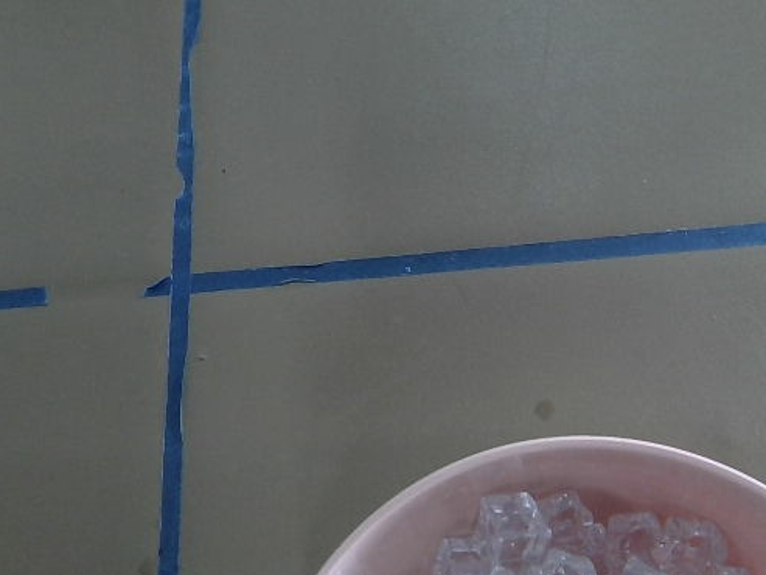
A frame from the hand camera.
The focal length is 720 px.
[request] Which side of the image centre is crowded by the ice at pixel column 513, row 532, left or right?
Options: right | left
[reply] right
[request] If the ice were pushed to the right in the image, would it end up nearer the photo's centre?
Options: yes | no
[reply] no
